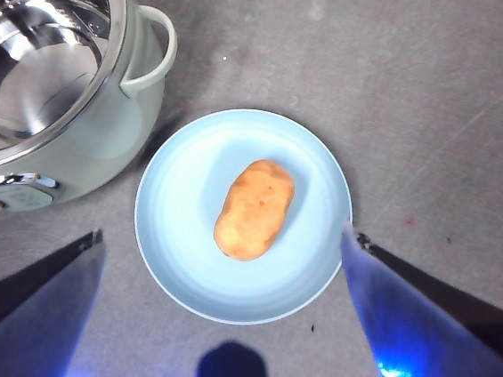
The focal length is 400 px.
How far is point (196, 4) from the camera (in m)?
0.468
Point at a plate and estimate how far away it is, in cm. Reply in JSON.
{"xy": [189, 176], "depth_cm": 40.2}
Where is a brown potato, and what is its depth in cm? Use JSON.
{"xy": [260, 195], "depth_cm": 34.0}
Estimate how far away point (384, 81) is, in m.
0.420
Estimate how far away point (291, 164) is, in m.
0.398
